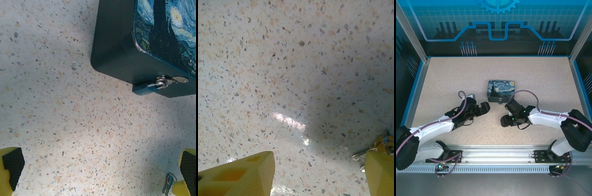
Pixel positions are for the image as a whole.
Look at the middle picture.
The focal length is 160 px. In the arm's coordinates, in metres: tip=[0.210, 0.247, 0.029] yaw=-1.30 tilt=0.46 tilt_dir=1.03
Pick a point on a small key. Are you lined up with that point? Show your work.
Small key: pixel (383, 146)
Going straight down, the gripper lands at: (328, 145)
Error right in the image: about 0.036 m
Error up in the image: about 0.005 m
Image right, in the arm's axes = (cos(yaw), sin(yaw)) = (cos(-1.30), sin(-1.30)) = (0.267, -0.964)
Image up, in the arm's axes = (-sin(yaw), cos(yaw)) = (0.964, 0.267)
Move = error right * image right + error up * image up = 0.036 * (0.267, -0.964) + 0.005 * (0.964, 0.267) = (0.014, -0.033) m
Goal = tip + move = (0.210, 0.247) + (0.014, -0.033) = (0.224, 0.214) m
Distance to move = sqrt(0.014^2 + (-0.033)^2) = 0.036 m
Lined up (within 0.02 m)? 0.036 >= 0.02, so no
